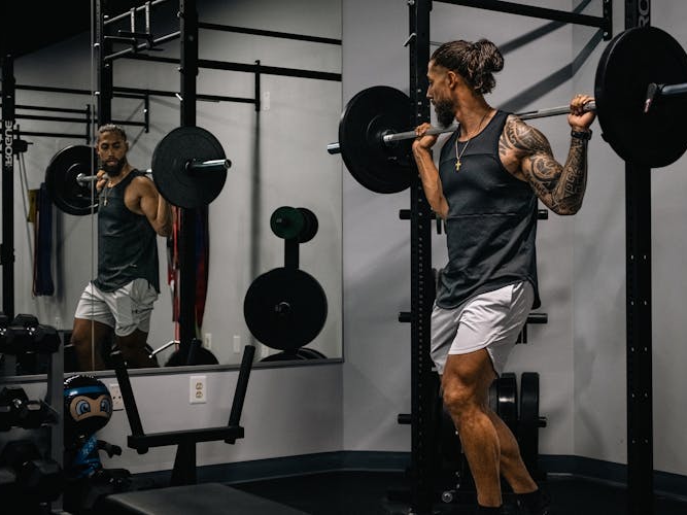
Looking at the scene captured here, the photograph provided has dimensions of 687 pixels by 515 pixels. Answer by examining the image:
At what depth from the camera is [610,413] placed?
419 cm

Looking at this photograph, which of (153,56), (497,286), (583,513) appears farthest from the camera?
(153,56)

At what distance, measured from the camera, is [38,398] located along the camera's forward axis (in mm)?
3801

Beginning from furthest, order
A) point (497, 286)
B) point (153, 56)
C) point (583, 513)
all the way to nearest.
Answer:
1. point (153, 56)
2. point (583, 513)
3. point (497, 286)

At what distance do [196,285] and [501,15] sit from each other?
6.38ft

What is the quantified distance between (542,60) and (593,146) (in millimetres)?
483

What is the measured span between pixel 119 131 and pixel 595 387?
2416 millimetres

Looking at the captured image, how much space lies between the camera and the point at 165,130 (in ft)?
14.1

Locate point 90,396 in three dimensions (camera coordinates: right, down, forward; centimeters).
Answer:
(-98, 54, 366)

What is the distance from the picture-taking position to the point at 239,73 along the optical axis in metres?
4.69

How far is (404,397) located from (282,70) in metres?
1.73

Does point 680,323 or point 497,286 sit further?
point 680,323

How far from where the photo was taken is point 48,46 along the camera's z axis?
157 inches

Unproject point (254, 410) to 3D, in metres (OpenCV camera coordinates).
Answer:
(-0.41, 0.71, 4.37)

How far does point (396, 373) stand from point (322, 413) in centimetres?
40

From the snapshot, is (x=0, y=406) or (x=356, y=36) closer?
(x=0, y=406)

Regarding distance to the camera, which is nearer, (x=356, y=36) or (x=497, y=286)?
(x=497, y=286)

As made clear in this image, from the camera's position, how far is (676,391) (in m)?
3.92

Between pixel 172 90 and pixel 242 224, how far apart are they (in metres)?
0.79

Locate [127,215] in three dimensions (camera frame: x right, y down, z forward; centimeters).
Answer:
(-95, -18, 413)

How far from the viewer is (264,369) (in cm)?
442

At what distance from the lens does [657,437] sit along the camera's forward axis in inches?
156

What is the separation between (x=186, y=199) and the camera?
4012mm
